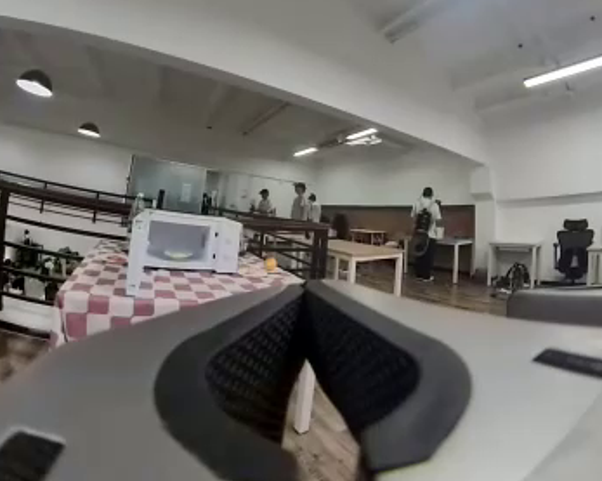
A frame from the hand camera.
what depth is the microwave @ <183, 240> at 1.20 m
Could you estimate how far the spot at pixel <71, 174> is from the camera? 4.14 m
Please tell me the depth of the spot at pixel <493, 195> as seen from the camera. 4.30 m
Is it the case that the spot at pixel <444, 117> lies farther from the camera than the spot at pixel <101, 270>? Yes
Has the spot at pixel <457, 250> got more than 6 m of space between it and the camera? No
